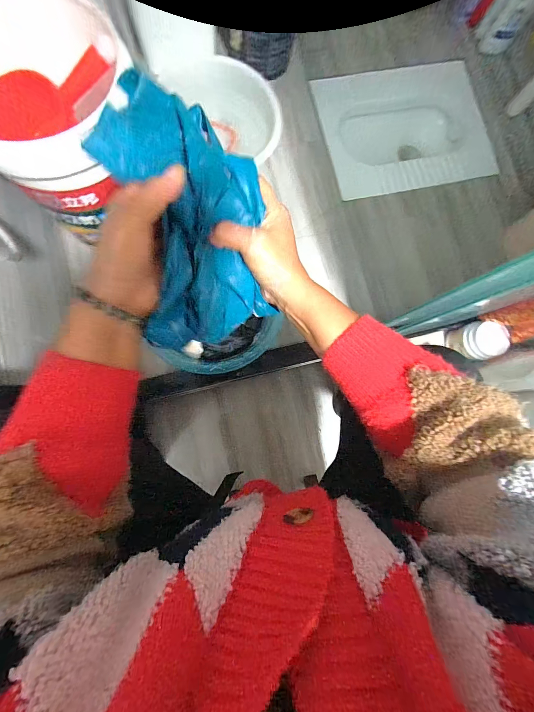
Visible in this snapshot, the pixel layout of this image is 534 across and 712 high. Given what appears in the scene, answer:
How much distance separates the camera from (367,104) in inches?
39.80

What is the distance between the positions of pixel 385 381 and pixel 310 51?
117.2 centimetres

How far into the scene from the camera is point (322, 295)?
281mm

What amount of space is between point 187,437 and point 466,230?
1.05 m

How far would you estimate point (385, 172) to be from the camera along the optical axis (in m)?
0.95

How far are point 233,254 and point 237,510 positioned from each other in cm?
22.9

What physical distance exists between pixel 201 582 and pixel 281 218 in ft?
0.98

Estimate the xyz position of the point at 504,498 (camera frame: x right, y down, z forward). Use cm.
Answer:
(15.4, 9.2, 18.7)

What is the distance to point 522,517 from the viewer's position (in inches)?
7.05

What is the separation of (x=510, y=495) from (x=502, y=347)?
713mm

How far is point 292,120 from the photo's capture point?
0.90 meters

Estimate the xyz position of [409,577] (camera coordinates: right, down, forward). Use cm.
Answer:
(8.8, 13.6, 17.9)

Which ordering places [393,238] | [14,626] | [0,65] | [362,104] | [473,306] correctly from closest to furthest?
1. [14,626]
2. [0,65]
3. [473,306]
4. [393,238]
5. [362,104]

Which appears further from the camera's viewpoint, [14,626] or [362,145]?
[362,145]

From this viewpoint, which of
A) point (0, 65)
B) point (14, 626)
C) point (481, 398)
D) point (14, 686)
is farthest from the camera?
point (0, 65)

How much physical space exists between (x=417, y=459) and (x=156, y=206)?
0.28 metres

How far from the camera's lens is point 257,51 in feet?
2.77

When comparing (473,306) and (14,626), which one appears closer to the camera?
(14,626)

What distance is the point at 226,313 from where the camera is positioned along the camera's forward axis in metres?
0.31

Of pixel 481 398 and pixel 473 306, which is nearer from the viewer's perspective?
pixel 481 398

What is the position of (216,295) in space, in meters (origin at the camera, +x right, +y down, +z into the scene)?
(-0.050, -0.060, 0.290)

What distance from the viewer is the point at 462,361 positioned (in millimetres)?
772

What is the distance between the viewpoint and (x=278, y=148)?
0.88m
